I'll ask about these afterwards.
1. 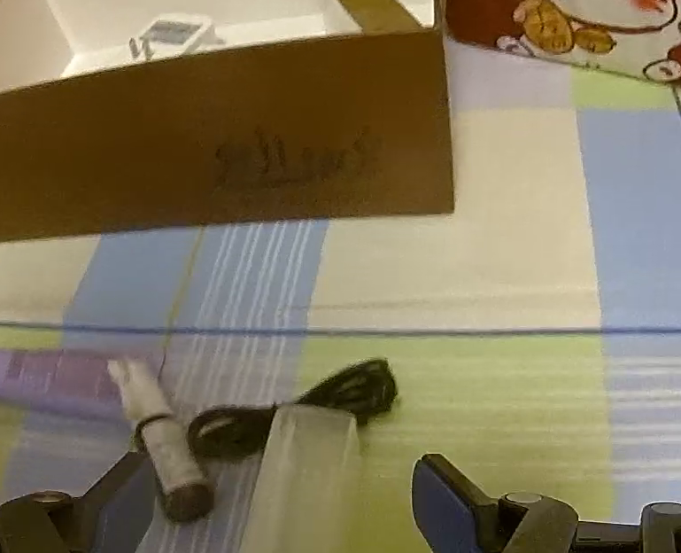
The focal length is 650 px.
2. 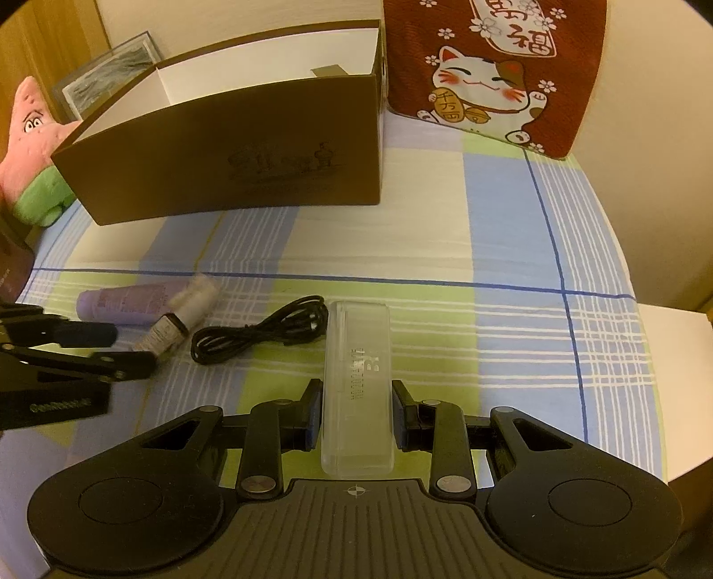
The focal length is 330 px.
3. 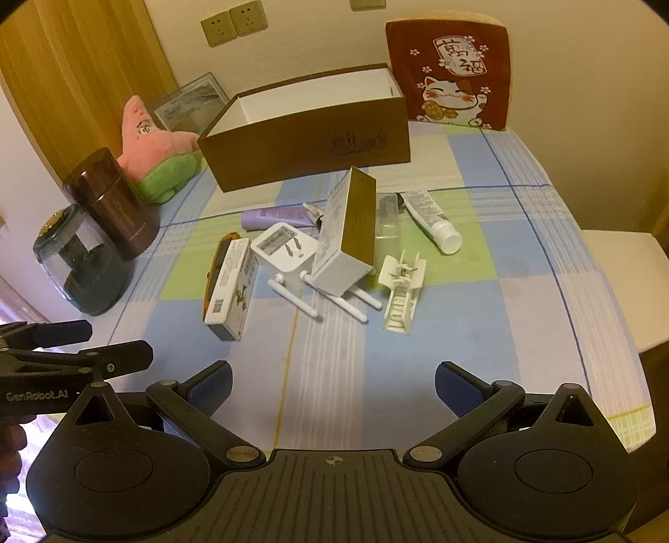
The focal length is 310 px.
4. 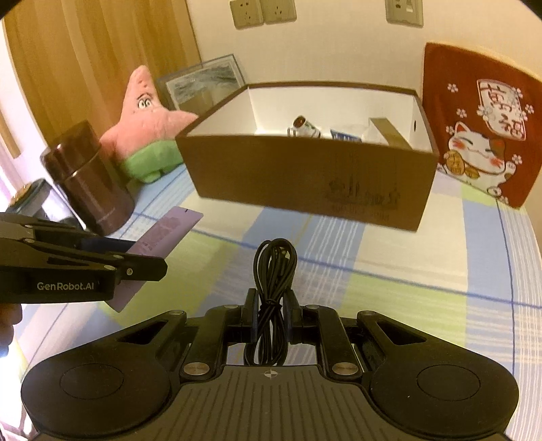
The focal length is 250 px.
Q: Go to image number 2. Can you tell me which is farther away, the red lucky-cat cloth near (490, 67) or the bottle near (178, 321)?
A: red lucky-cat cloth
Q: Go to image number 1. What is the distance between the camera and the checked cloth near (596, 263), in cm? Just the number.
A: 33.0
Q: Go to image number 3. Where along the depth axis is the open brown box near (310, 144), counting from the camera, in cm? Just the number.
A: 45.5
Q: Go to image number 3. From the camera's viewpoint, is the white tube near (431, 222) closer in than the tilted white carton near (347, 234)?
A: no
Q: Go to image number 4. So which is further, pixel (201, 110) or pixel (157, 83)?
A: pixel (201, 110)
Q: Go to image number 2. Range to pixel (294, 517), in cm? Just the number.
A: 4.8
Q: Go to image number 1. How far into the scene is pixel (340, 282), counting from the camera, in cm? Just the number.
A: 34.9
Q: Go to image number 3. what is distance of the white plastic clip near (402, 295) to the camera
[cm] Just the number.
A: 29.3
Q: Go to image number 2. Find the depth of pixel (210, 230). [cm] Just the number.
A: 28.0
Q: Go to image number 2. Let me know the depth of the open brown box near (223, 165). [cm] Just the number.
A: 24.3
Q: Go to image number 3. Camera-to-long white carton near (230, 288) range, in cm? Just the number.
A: 33.1
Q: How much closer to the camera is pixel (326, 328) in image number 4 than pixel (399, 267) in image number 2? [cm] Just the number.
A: 16.2
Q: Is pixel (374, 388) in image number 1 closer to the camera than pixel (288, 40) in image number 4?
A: yes
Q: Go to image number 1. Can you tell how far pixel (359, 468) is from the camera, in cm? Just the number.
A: 27.9
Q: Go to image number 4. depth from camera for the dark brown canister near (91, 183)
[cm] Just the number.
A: 32.8
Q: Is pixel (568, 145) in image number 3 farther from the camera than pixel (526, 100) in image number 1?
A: yes
